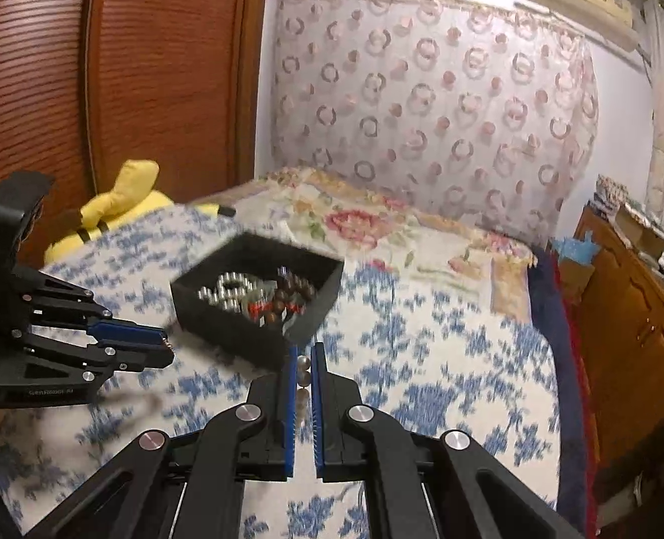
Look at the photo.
Between the floral blanket at column 356, row 224 and the yellow plush toy at column 125, row 199, the distance is 0.84 metres.
Judging by eye, the floral blanket at column 356, row 224 is 1.21 metres from the camera.
Point column 403, row 377 is at a depth of 0.28 metres.
When point column 136, row 87 and the yellow plush toy at column 125, row 199 are compared by camera distance, the farther is point column 136, row 87.
From where the picture was taken, point column 490, row 60 is about 1.42 metres away.
Out of point column 523, row 169 and point column 552, row 319, closest to the camera is point column 552, row 319.
In this photo, of point column 269, row 45 and point column 540, row 137, the one closer to the camera is point column 540, row 137.
